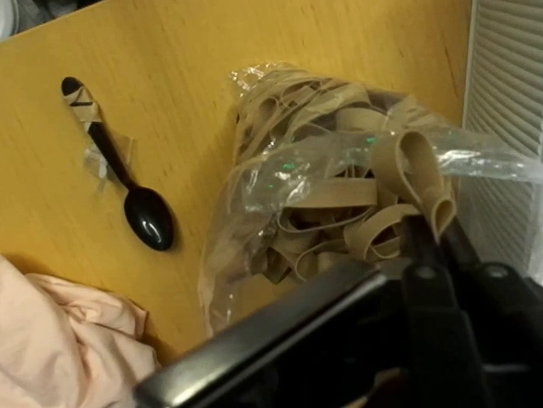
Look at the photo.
* **measured depth of the spot at column 113, row 264:** 49.3 cm
* **estimated depth of the spot at column 227, row 382:** 9.0 cm
* **depth of the spot at column 114, row 70:** 42.4 cm
* **est. distance the spot at column 475, row 123 to the spot at column 113, row 264:** 33.6 cm
* **the spot at column 148, row 326 distance from lens:** 51.5 cm
